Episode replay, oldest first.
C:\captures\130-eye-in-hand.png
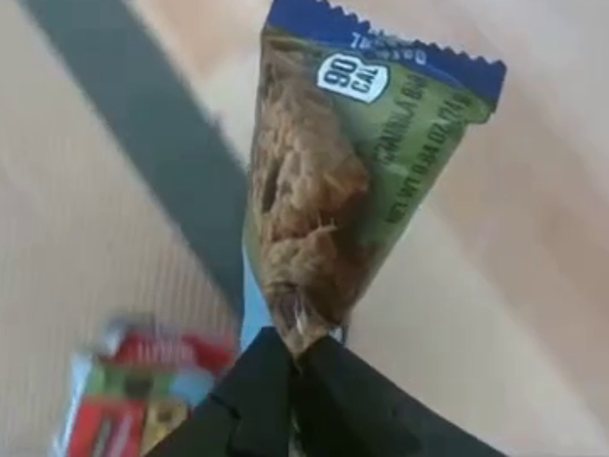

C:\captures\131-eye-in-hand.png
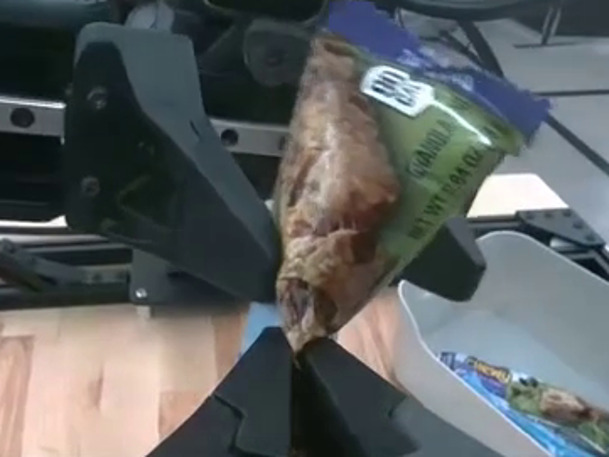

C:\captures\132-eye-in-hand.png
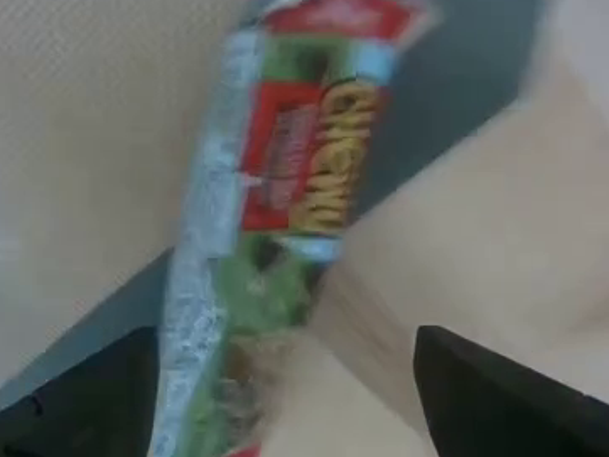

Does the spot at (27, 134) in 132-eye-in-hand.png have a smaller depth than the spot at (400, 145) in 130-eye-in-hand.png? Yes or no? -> no
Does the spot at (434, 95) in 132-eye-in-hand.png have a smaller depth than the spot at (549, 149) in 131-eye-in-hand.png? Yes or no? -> yes
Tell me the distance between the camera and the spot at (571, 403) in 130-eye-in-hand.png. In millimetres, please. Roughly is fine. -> 148 mm
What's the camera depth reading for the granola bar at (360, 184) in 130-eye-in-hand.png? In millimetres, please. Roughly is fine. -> 91 mm
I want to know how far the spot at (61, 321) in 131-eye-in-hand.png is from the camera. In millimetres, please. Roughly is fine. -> 453 mm
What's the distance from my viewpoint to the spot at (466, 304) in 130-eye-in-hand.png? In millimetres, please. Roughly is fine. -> 148 mm
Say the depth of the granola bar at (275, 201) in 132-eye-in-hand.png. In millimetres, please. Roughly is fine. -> 109 mm
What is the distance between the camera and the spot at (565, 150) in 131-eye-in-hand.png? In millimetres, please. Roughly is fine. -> 2883 mm
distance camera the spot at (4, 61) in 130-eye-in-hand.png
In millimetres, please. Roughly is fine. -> 147 mm
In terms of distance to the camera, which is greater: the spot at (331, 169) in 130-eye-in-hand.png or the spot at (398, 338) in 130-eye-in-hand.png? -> the spot at (398, 338) in 130-eye-in-hand.png
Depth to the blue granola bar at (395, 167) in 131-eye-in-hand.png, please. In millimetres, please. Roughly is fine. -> 94 mm
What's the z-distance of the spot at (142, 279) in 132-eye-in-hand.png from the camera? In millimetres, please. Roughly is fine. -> 140 mm
